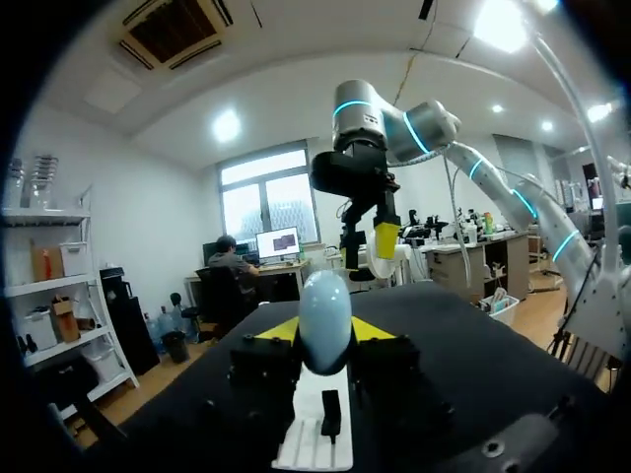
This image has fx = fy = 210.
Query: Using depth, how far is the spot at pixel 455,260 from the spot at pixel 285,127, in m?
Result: 2.5
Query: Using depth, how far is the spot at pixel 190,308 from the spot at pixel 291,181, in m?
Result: 2.3
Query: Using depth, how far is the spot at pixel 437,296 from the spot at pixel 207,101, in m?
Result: 2.3
